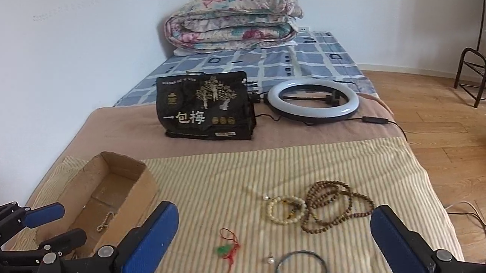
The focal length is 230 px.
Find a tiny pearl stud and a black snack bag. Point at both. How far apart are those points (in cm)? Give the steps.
Tiny pearl stud: at (269, 259), depth ~ 29.2 cm
Black snack bag: at (205, 111), depth ~ 50.8 cm
Offset in the image plane ~ 27.1 cm
Depth offset = 50.8 - 29.2 = 21.6 cm
Straight-line distance = sqrt(offset in the image plane**2 + depth offset**2) = sqrt(27.1**2 + 21.6**2) = 34.7 cm
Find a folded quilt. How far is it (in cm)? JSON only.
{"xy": [232, 21], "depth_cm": 109.9}
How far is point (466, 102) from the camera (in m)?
1.263
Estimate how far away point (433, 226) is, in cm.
29.7
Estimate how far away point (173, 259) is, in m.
0.290
